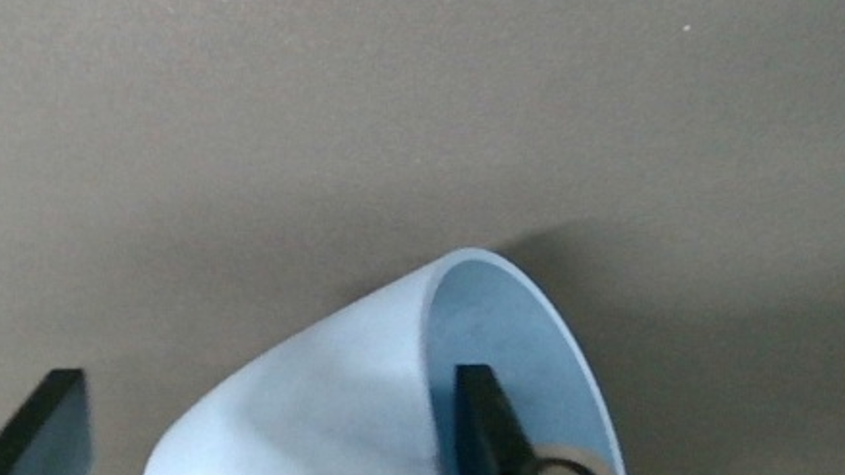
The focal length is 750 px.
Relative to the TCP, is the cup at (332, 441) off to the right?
Yep.
